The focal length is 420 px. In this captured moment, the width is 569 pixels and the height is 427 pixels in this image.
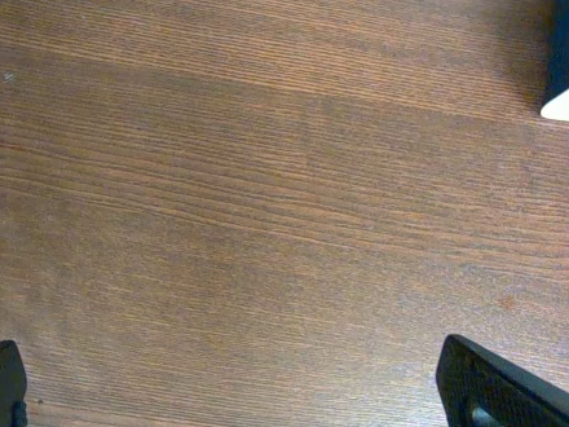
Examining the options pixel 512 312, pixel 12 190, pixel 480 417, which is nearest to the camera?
pixel 480 417

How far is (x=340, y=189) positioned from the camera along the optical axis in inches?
11.84

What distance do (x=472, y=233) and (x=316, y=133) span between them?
0.13 meters

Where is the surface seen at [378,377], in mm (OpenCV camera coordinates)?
(64, 113, 298)

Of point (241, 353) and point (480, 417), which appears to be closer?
point (480, 417)

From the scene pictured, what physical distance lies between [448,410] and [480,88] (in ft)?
0.90

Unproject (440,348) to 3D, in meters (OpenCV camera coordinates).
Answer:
(0.106, 0.093, 0.303)

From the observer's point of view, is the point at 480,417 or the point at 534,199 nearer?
the point at 480,417

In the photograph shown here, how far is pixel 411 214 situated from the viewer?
1.001 ft

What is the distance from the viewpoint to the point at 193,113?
29.2 centimetres

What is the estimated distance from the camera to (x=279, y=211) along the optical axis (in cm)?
29.6

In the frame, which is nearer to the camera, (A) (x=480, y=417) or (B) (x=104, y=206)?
(A) (x=480, y=417)

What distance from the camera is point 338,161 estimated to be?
301mm

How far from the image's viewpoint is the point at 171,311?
0.28 metres

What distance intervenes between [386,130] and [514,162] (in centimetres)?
9.2

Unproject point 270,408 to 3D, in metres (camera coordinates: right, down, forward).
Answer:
(-0.010, 0.134, 0.290)

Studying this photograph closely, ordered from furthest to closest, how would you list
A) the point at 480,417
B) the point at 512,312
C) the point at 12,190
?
1. the point at 512,312
2. the point at 12,190
3. the point at 480,417

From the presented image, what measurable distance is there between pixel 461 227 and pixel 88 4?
30.9 cm

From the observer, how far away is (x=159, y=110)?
290 millimetres

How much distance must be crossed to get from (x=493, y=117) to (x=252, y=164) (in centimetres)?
17.3

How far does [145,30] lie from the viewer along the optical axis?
291 mm

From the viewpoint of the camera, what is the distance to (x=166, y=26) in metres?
0.29

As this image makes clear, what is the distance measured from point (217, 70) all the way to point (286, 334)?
0.19m
